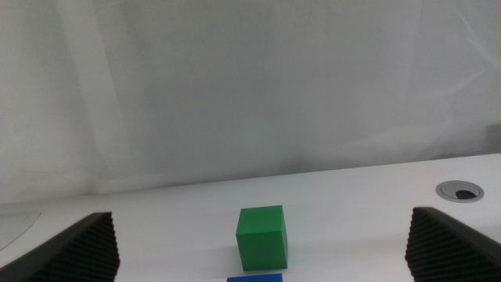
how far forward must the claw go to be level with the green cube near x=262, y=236 Around 0.216 meters.
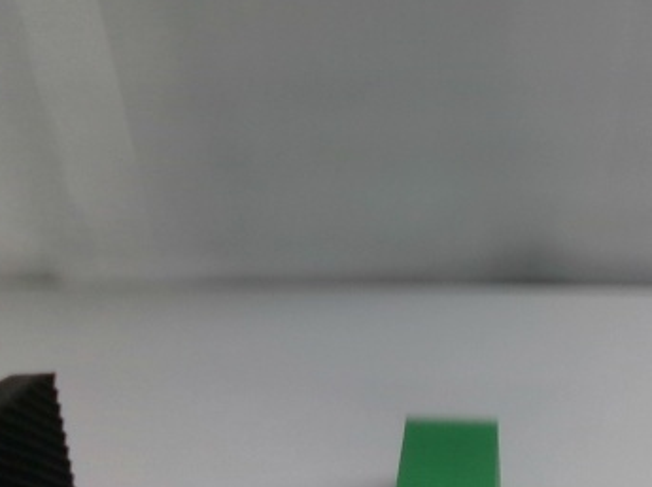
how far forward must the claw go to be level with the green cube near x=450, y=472 Around 0.256 meters.
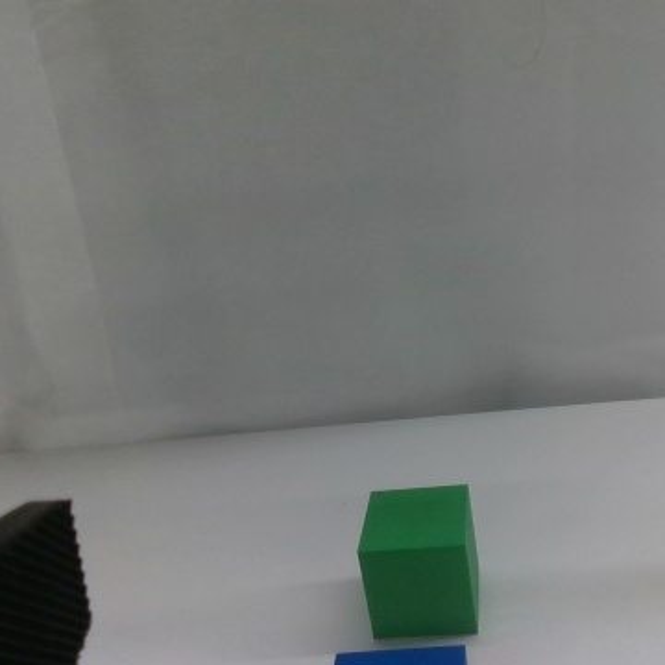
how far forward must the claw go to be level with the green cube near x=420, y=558 Around 0.216 meters.
